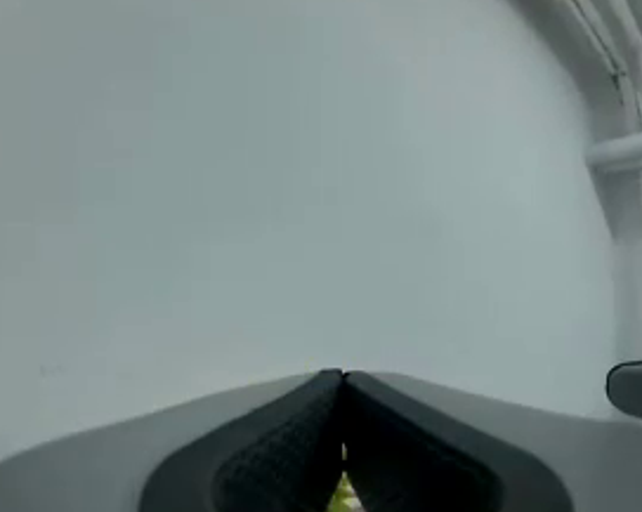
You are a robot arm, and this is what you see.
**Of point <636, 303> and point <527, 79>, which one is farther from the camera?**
point <636, 303>

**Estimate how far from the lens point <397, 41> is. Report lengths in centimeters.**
about 95.5 cm

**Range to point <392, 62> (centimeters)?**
about 93.9 cm

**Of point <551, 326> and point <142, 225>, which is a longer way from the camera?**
point <551, 326>

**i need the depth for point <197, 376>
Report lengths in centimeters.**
about 64.8 cm

